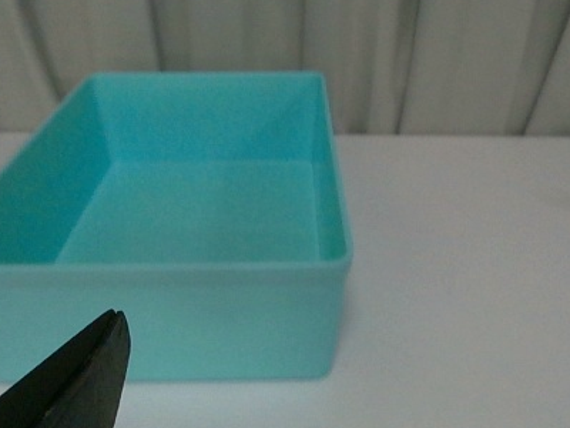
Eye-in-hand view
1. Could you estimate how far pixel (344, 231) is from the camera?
about 13.1 in
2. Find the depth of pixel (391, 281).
about 19.4 in
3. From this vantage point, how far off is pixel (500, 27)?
about 23.1 in
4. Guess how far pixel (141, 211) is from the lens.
about 22.3 in
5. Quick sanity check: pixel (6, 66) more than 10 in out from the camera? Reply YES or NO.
YES
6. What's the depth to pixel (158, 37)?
about 24.0 in
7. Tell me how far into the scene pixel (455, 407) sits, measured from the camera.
about 15.2 in
